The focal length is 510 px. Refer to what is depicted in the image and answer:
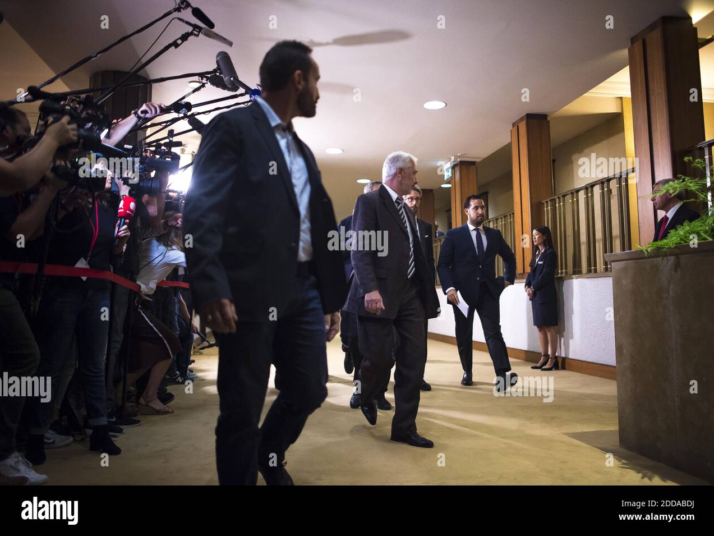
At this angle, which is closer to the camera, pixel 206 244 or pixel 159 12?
pixel 206 244

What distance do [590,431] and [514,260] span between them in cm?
192

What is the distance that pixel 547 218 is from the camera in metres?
6.71

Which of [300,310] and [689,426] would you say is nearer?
[300,310]

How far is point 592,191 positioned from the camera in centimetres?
579

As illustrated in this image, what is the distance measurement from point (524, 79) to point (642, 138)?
5.15 ft

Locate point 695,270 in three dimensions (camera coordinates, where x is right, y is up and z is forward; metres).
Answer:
(1.34, -0.01, 2.01)

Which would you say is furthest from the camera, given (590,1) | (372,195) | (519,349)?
(519,349)

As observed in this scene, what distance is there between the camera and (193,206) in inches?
47.9

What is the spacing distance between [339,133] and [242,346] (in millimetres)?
6551

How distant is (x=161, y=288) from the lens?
12.3 feet

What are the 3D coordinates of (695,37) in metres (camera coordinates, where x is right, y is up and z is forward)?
(3.00, 2.04, 4.50)

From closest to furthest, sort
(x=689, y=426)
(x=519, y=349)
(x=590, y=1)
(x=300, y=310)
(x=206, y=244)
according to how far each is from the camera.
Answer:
(x=206, y=244) < (x=300, y=310) < (x=689, y=426) < (x=590, y=1) < (x=519, y=349)

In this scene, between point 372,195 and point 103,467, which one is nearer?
point 103,467

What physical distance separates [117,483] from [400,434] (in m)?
1.27

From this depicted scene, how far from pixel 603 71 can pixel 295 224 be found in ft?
17.7

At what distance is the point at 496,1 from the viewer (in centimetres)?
414

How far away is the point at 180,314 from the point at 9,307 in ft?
7.86

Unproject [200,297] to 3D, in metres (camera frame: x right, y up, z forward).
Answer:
(-0.36, -0.07, 1.16)

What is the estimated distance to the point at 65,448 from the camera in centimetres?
243

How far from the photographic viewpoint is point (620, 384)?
2.43 metres

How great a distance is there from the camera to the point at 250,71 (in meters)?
5.46

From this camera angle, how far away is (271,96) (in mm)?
1494
